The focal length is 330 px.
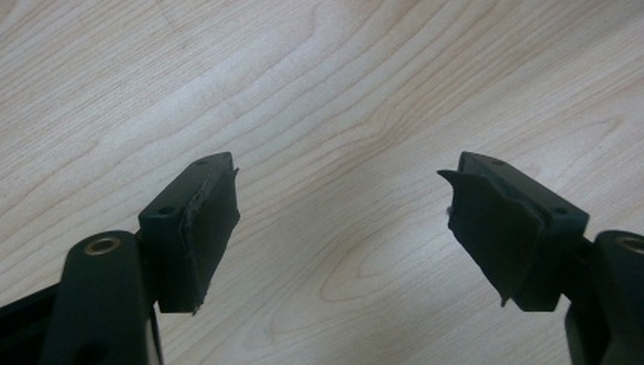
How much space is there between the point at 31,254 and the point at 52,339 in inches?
6.40

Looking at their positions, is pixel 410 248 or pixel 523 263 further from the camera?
pixel 410 248

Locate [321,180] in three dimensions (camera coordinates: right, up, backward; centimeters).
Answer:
(-0.1, 0.1, -16.7)

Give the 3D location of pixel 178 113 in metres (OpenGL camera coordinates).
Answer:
(-0.075, 0.036, -0.172)

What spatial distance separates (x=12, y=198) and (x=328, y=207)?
6.52 inches

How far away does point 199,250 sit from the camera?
0.080 meters

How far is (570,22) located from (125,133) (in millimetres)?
239

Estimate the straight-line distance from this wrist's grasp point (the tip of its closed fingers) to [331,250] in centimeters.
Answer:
6.9

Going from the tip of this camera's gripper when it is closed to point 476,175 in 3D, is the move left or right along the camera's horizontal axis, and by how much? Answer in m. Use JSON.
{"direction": "right", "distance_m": 0.040}

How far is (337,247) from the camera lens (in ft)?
0.541

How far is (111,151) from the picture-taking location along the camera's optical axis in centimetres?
17.2

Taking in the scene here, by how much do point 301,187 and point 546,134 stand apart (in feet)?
0.416

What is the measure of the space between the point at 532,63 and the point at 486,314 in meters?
0.129

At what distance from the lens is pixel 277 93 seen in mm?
171

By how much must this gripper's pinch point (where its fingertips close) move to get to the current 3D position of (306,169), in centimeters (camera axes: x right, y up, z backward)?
(-1.3, 0.2, -6.0)

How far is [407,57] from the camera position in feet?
0.559

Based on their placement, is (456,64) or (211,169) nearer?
(211,169)

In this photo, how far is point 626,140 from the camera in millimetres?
165

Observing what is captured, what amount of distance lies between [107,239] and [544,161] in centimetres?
18.6

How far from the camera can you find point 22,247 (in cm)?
17.0

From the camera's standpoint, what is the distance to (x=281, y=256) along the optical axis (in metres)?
0.165

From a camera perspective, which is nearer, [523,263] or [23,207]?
[523,263]

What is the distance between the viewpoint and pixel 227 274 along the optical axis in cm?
16.6

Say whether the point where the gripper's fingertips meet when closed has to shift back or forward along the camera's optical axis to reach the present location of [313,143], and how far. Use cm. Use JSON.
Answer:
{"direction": "forward", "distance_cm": 6.1}

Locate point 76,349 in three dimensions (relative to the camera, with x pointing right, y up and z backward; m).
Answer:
(-0.037, -0.025, -0.049)
